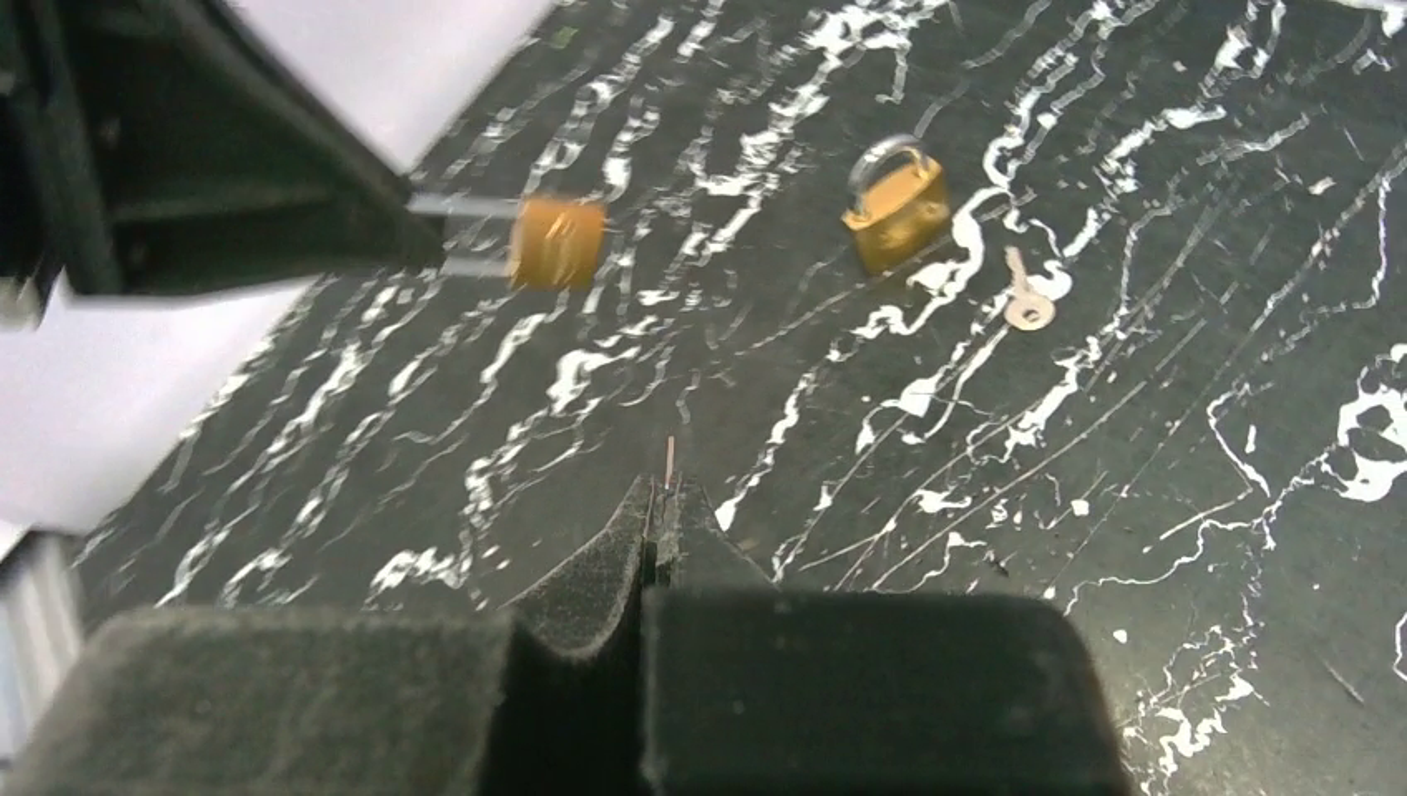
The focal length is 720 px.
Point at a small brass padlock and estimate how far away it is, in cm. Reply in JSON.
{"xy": [896, 219], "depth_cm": 32.5}
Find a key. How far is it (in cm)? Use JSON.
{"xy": [1027, 307], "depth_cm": 31.8}
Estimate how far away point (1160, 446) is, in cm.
27.8
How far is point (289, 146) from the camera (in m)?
0.173
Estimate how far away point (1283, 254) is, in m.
0.286
